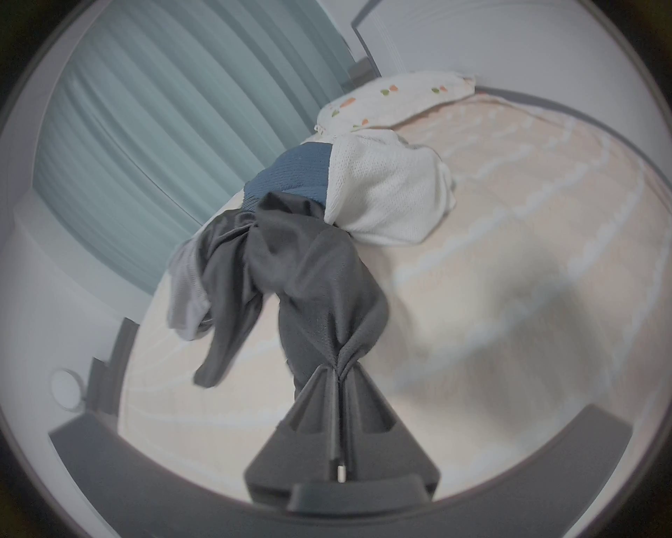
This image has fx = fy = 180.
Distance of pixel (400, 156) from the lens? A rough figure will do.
Close to 13 cm.
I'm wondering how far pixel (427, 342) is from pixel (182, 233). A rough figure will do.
Roughly 198 cm.
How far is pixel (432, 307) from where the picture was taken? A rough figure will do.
I'd say 13 cm.
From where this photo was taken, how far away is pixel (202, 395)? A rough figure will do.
It's 20 cm away.
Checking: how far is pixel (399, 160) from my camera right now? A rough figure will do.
That's 13 cm.
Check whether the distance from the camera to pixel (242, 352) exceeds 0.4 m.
no
